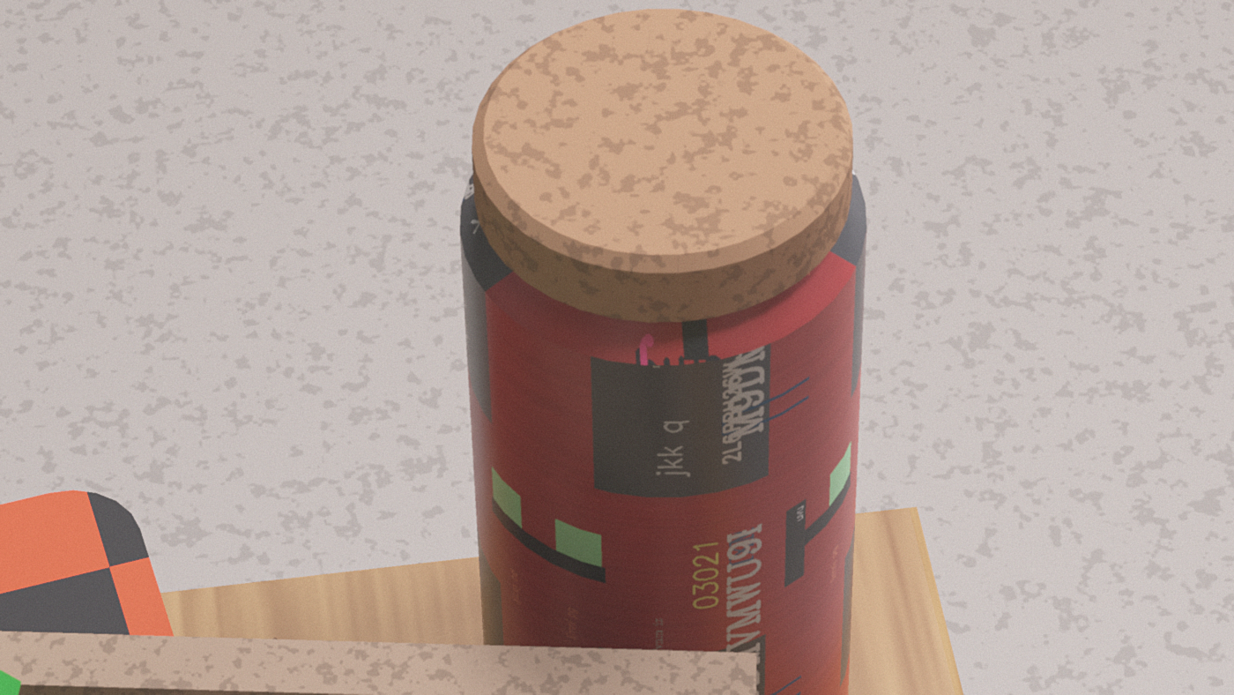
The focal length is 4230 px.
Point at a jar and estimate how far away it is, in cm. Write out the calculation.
Position in the image: (666, 346)
Opposite edges: (466, 341), (861, 357)
Size in the image = √((861 - 466)² + (357 - 341)²) = 395 px
Real size ≈ 6.5 cm
Distance from the camera = focal length · real size / size in the image = 4230 · 6.5 / 395 = 69.6 cm
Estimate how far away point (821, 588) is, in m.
0.73
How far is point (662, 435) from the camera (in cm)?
67.9
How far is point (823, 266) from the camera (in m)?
0.68
